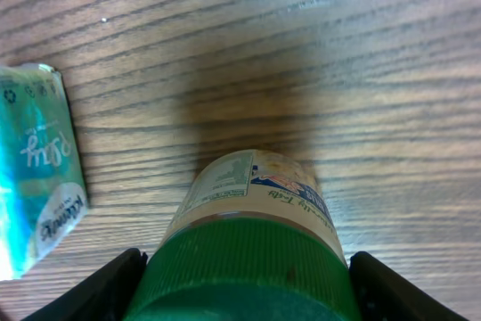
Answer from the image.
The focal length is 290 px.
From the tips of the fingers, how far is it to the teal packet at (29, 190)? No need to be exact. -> 9 cm
